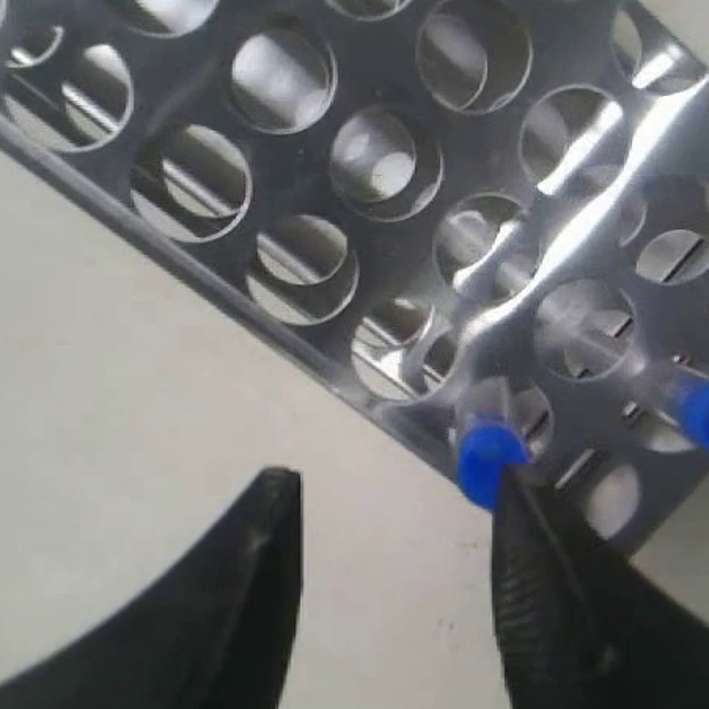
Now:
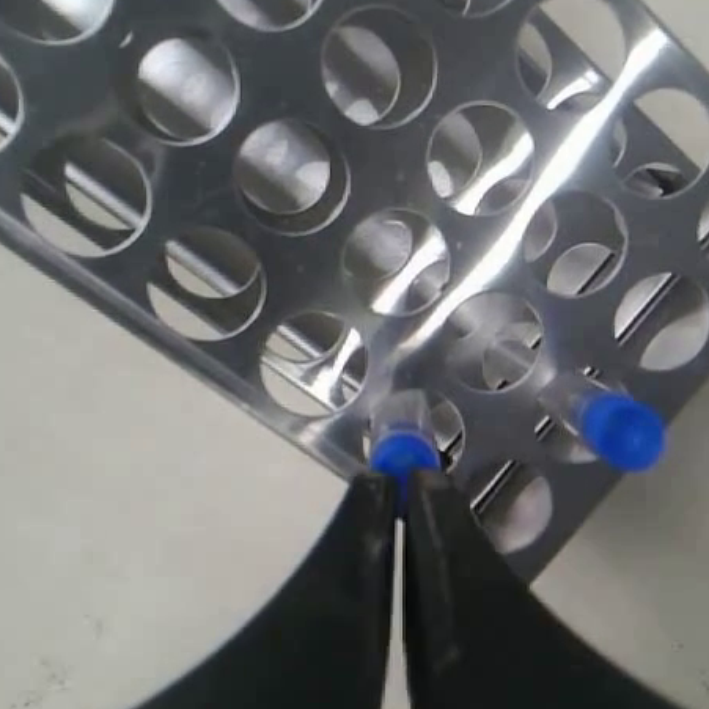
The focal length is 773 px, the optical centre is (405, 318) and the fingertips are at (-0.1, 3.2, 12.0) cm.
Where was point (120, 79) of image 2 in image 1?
[220, 71]
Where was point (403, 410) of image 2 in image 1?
[487, 398]
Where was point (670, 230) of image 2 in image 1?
out of view
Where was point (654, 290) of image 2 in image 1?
out of view
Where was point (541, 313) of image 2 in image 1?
[635, 300]
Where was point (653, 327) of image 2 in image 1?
out of view
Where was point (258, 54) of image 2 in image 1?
[354, 43]
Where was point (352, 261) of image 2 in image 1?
[440, 248]
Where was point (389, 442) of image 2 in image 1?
[477, 433]
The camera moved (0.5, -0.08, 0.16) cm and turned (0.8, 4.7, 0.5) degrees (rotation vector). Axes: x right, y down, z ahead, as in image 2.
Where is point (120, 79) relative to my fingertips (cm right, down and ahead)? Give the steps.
Same point in image 1: (220, 71)
Lens distortion: small
Corrected for the turn = (220, 71) rotated by (-0.8, -4.7, -0.5) degrees = (150, 79)
Shift in x = 150 - 120 = 30 px
Pixels from centre = 150 - 405 = -255 px
Depth = (focal length * move right - pixels from centre * move ahead) / shift = (773 * 0.5 - (-255) * 0.16) / 30 = (386.5 - (-40.8)) / 30 = 427.3 / 30 = 14.2 cm
Right of the camera = (x - centre x) * depth / focal length = (120 - 405) * 14.2 / 773 = -5.2 cm
Down from the camera = (y - centre y) * depth / focal length = (79 - 318) * 14.2 / 773 = -4.4 cm
Offset = (right, down, depth) - fingertips = (-5.2, -4.4, 14.2) - (-0.1, 3.2, 12.0) = (-5.1, -7.6, 2.2) cm
Between the fingers? no
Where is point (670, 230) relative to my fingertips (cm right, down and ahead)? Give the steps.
Same point in image 1: out of view, so can't triangulate
Estimated depth ~ 15.4 cm
Right of the camera = (x - centre x) * depth / focal length = (670 - 405) * 15.4 / 773 = 5.3 cm
Down from the camera = (y - centre y) * depth / focal length = (230 - 318) * 15.4 / 773 = -1.8 cm
Offset = (right, down, depth) - fingertips = (5.3, -1.8, 15.4) - (-0.1, 3.2, 12.0) = (5.4, -5.0, 3.4) cm
Between the fingers? no
